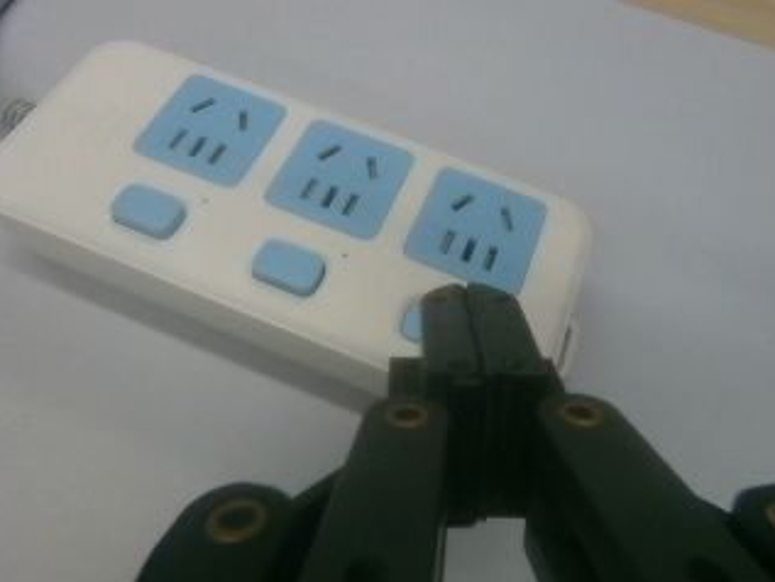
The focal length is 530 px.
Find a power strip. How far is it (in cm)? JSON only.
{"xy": [275, 218], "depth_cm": 14.4}
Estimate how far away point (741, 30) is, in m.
0.275
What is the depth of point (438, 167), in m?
0.158
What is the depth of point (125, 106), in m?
0.156
